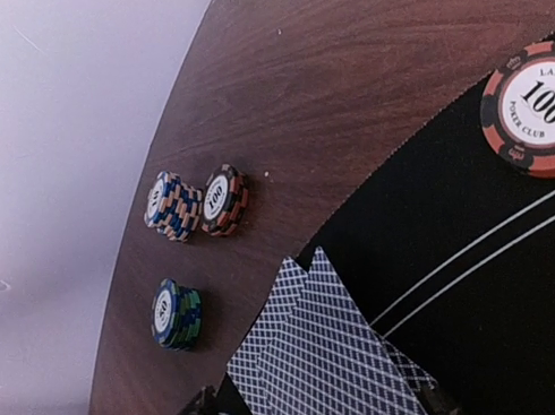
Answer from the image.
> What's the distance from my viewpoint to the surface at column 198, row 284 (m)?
Roughly 0.228 m.
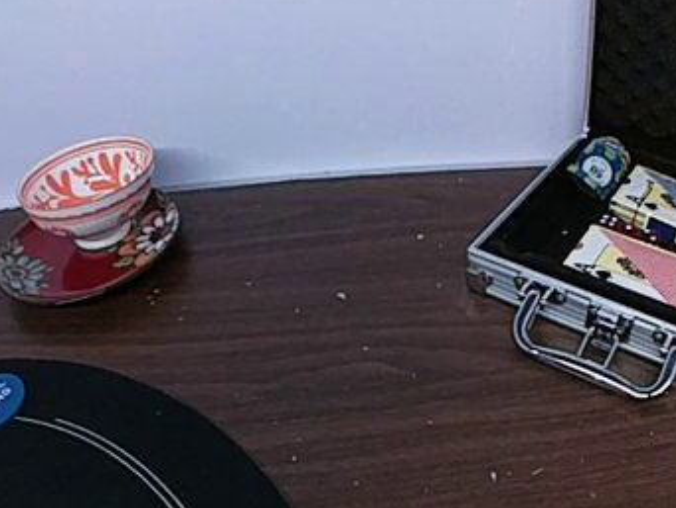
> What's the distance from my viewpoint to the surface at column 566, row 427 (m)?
Roughly 0.347 m.
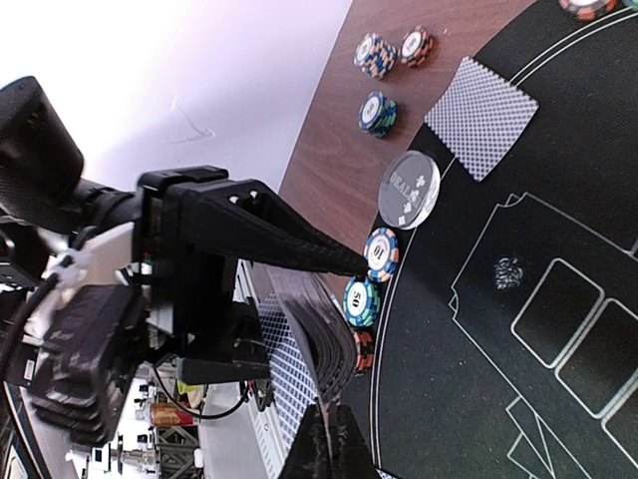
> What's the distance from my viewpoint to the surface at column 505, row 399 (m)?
Roughly 0.145 m.
